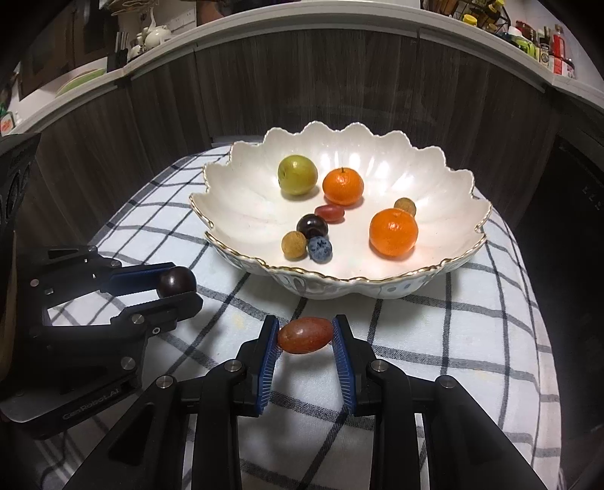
In this picture, how far from the camera is the bowl at x=377, y=288 (cm)? Format: JSON
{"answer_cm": 13}

Which object lies further away from the lens, point x=435, y=295 or the red oval grape at x=305, y=334? Format: JSON
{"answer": "point x=435, y=295"}

Distance from the bowl at x=377, y=288 to the red oval grape at x=305, y=334 (cm)? Format: JSON
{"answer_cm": 5}

Camera distance of point x=371, y=430 (cm)? Format: JSON
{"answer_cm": 11}

From the camera's point of view, is point x=221, y=300 or point x=184, y=392 farther away? Format: JSON
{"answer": "point x=221, y=300"}

